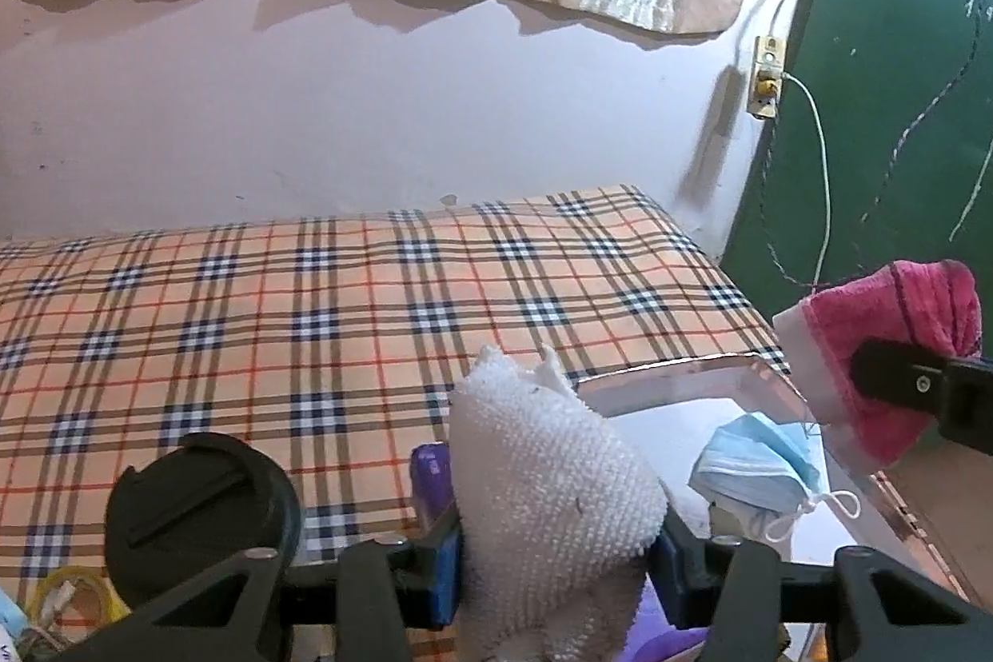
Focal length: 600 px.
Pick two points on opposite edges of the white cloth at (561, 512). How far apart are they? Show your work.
Actual size ≈ 4.4 cm
Edge pixels: (460, 515), (665, 509)
Size in the image = √((665 − 460)² + (515 − 509)²) = 205 px
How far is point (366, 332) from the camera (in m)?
0.460
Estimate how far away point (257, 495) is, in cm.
19.8
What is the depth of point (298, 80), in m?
0.824
